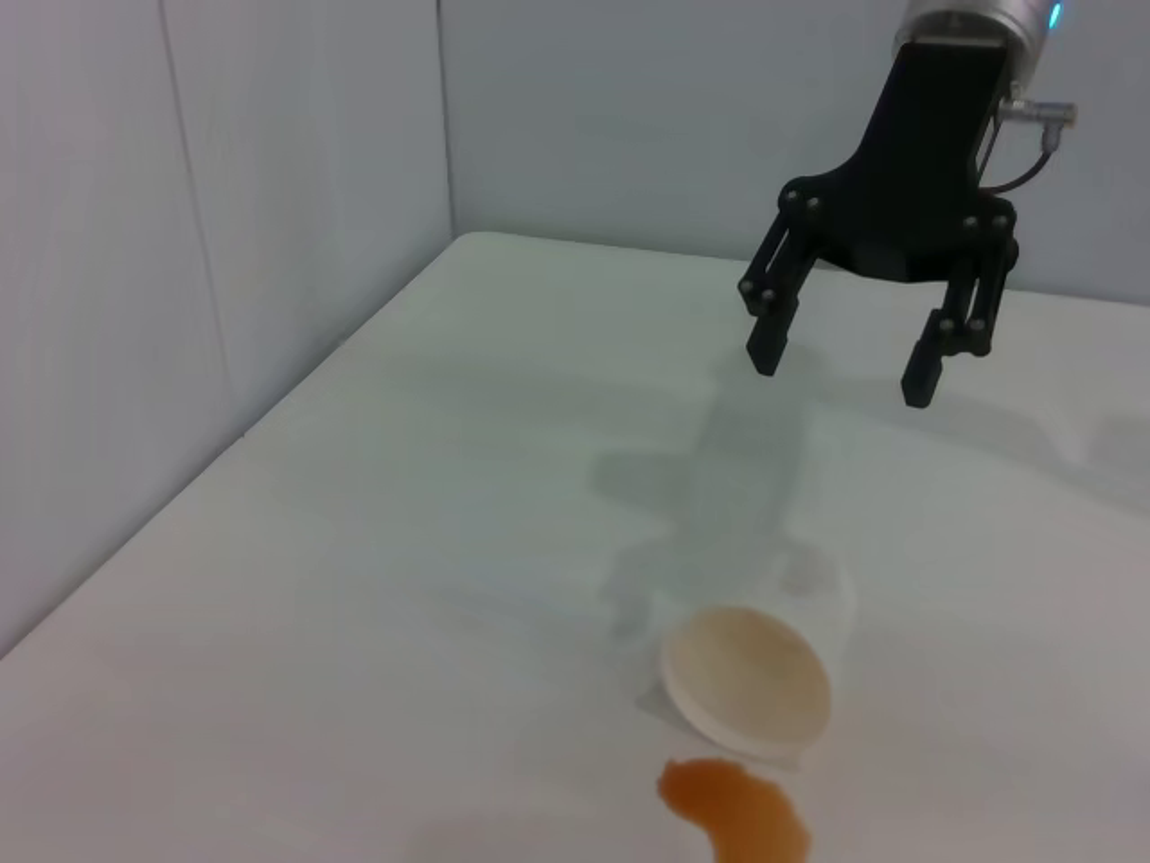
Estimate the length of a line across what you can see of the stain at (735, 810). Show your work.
Physical span ≈ 5.0 cm
Endpoints: (671, 810), (795, 810)
Span in the image = 795 − 671 = 124 px
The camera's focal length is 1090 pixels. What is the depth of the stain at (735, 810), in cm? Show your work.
Depth = focal length × physical span / span in the image = 1090 × 5.0 / 124 = 44.0 cm
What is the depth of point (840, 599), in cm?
55.8
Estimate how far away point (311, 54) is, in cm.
70.1
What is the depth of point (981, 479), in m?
0.66
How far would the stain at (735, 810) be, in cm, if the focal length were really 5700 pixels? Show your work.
Depth = focal length × physical span / span in the image = 5700 × 5.0 / 124 = 229.8 cm
